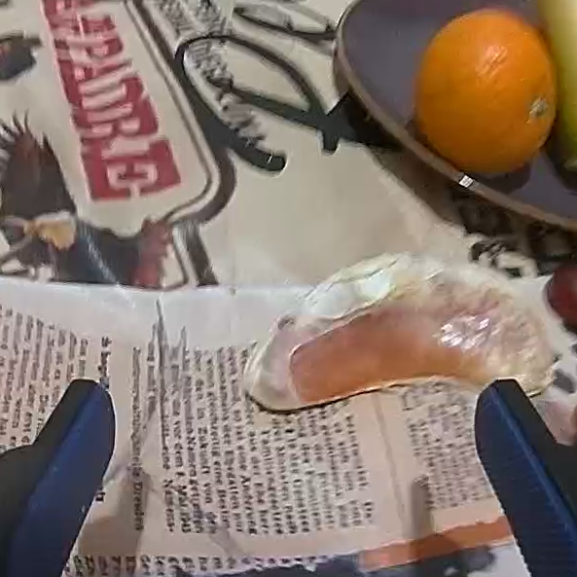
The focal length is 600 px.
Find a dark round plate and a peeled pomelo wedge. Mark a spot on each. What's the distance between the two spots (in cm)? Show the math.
Dark round plate: pixel (384, 33), depth ≈ 29.0 cm
Peeled pomelo wedge: pixel (395, 318), depth ≈ 19.3 cm
Offset across the image ≈ 12.9 cm
Depth offset = 29.0 - 19.3 = 9.7 cm
Distance = sqrt(offset across the image^2 + depth offset^2) = sqrt(12.9^2 + 9.7^2) = 16.1 cm
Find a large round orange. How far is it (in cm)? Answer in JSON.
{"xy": [487, 72], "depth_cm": 20.2}
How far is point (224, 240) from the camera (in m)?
0.221
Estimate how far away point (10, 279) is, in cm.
19.9
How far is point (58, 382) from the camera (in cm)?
17.9
